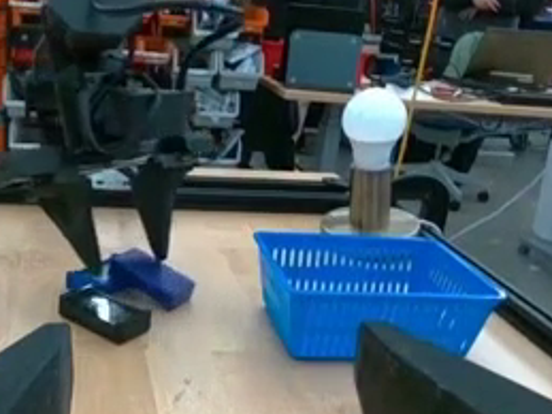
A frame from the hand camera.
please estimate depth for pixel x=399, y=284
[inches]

23.4 in

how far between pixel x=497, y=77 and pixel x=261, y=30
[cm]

99.5 cm

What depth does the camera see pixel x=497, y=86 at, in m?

2.817 m

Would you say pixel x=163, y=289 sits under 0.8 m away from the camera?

yes

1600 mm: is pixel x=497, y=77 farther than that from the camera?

yes

